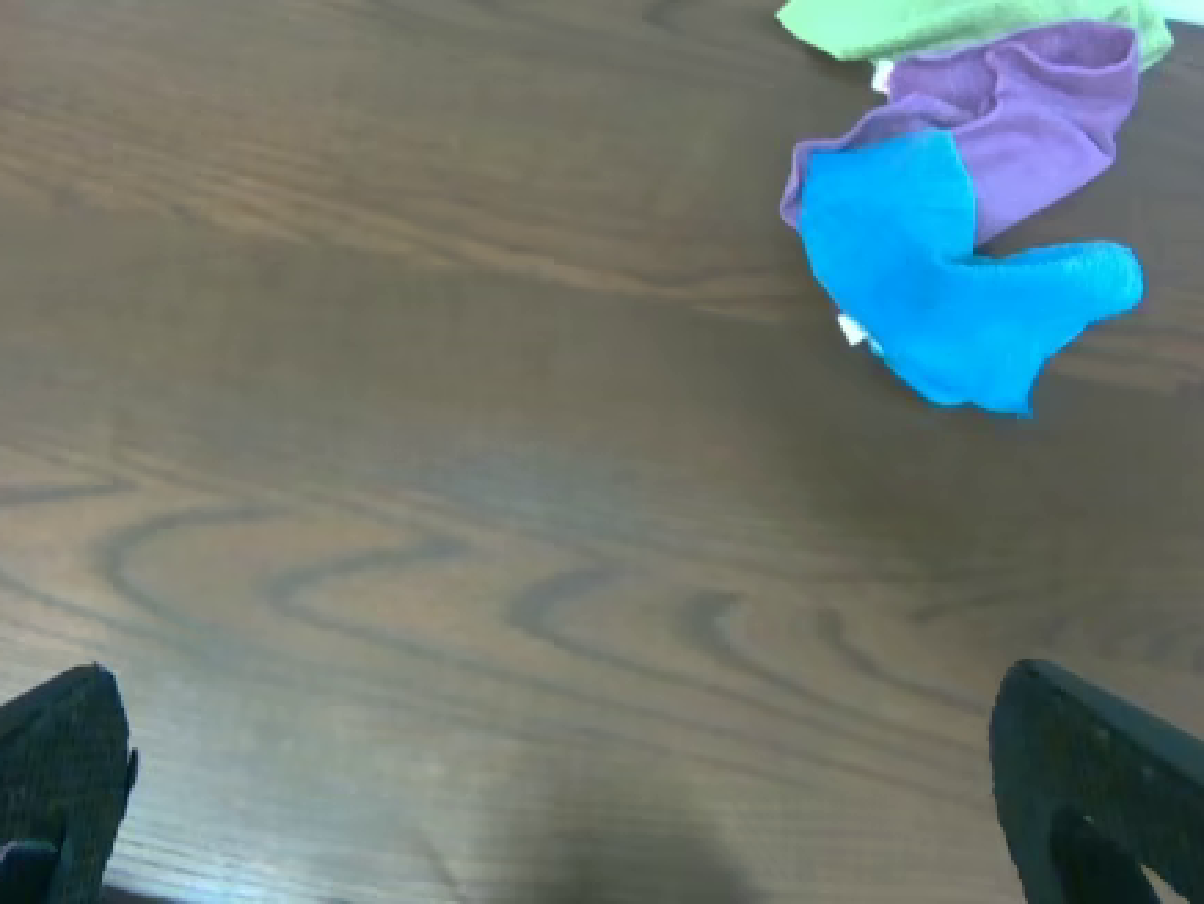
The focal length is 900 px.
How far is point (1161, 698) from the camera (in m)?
0.50
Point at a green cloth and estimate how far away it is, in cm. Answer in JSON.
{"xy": [869, 20], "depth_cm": 67.4}
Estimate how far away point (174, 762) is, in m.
0.46
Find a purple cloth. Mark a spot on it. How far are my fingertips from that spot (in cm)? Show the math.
Where the fingertips would meet: pixel (543, 732), depth ≈ 9.5 cm
Purple cloth: pixel (1029, 95), depth ≈ 60.6 cm
Ahead = object depth - fingertip depth = 60.6 - 9.5 = 51.1 cm
Right of the fingertips ≈ 33.0 cm
Down from the fingertips ≈ -24.5 cm
Total distance = √(ahead² + right² + down²) = √(51.1² + 33.0² + (-24.5)²) = 65.6 cm
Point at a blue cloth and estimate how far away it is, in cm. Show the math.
Location: (968, 315)
Edges: (806, 181), (1063, 347)
Size in the image = √((1063 - 806)² + (347 - 181)²) = 306 px
Physical size ≈ 18.9 cm
Depth = focal length · physical size / size in the image = 900 · 18.9 / 306 = 55.6 cm
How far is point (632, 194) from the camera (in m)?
0.62
